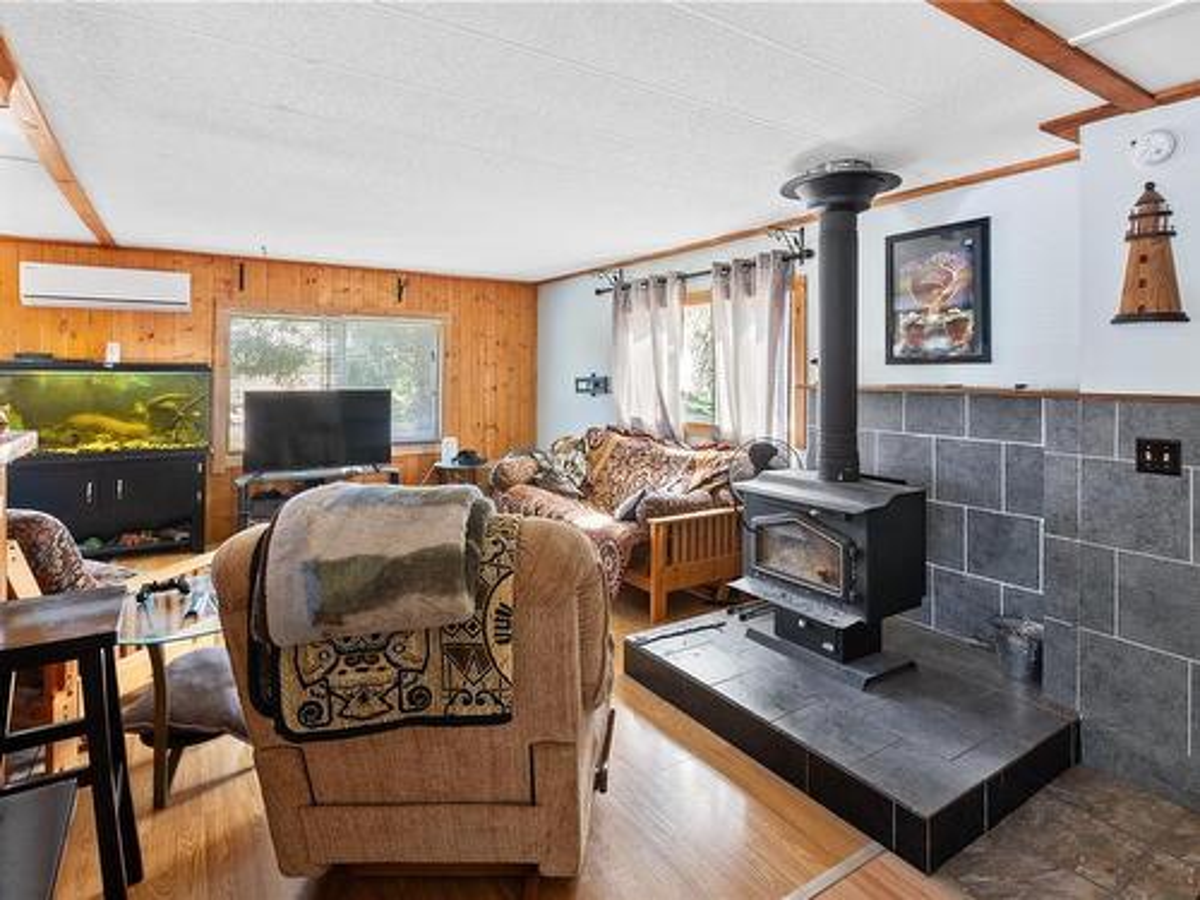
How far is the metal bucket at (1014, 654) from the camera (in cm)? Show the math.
Edge pixels: (1018, 618), (1018, 680)
Real span ≈ 24.8 cm
Apparent span = 680 − 618 = 62 px
Focal length ≈ 690 px
Distance = focal length × real span ÷ apparent span = 690 × 24.8 ÷ 62 = 276.0 cm
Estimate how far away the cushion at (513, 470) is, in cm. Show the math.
Edge pixels: (488, 478), (537, 463)
Real span ≈ 39.3 cm
Apparent span = √((537 − 488)² + (478 − 463)²) = 51 px
Distance = focal length × real span ÷ apparent span = 690 × 39.3 ÷ 51 = 531.7 cm
